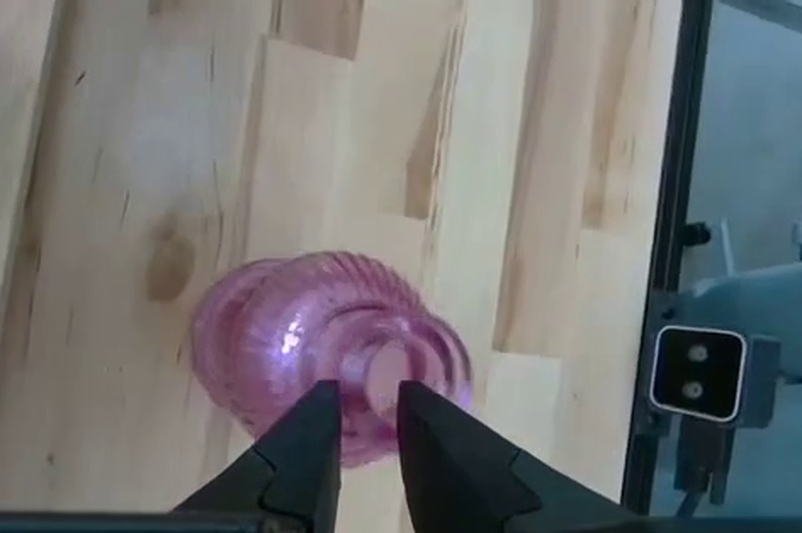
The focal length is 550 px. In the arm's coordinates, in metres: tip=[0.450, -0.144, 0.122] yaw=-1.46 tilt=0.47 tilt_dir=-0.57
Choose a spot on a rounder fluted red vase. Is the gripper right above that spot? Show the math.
Rounder fluted red vase: pixel (310, 319)
Going straight down, the gripper lands at: (373, 404)
Error right in the picture ≈ -0.008 m
Error up in the picture ≈ 0.017 m
Picture right, in the arm's axes = (cos(yaw), sin(yaw)) = (cos(-1.46), sin(-1.46)) = (0.111, -0.994)
Picture up, in the arm's axes = (-sin(yaw), cos(yaw)) = (0.994, 0.111)
Move = error right × picture right + error up × picture up = -0.008 × (0.111, -0.994) + 0.017 × (0.994, 0.111) = (0.016, 0.010) m
New position = tip + move = (0.450, -0.144) + (0.016, 0.010) = (0.466, -0.134) m
Length of the move = √(0.016² + 0.010²) = 0.019 m
Lined up (within 0.02 m)? 0.019 < 0.02, so yes
